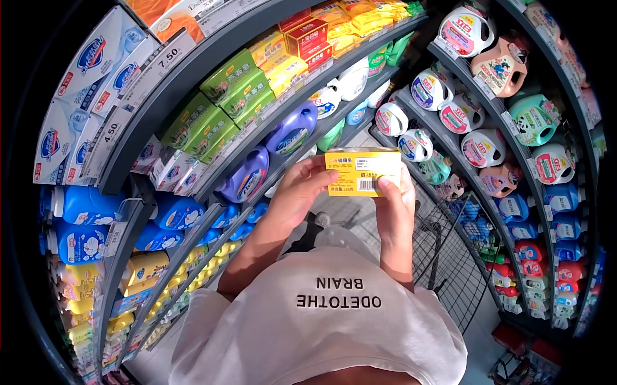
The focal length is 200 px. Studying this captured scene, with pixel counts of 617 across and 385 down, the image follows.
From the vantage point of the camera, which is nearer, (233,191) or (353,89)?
(233,191)

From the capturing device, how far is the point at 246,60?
0.249 meters

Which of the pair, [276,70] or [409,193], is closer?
[409,193]

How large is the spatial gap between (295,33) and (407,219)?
0.410 meters

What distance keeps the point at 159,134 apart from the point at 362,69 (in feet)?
2.393

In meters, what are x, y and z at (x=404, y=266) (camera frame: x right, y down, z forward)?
(0.160, 0.114, 0.296)

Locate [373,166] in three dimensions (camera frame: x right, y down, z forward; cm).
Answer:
(8.0, -4.4, 24.3)

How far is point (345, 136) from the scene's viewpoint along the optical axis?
4.018 ft

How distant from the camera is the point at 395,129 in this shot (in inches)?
42.69

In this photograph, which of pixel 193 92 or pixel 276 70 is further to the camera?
pixel 276 70

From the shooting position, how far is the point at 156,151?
0.275 meters

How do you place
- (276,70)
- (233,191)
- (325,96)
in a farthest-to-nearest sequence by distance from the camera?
(325,96) → (233,191) → (276,70)

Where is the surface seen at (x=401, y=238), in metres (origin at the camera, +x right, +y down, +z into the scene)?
(0.131, 0.056, 0.260)

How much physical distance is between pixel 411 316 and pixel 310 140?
75.4cm

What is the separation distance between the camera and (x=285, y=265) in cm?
24.3

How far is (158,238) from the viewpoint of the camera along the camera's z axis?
16.98 inches

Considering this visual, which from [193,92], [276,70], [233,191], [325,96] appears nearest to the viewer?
[193,92]

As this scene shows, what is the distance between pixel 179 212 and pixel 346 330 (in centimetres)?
46.6

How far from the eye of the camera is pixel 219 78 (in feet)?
0.789

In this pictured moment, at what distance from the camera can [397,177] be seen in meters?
0.239

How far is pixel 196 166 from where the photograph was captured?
360 millimetres

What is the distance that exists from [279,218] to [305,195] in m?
0.050

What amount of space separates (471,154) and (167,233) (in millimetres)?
1308
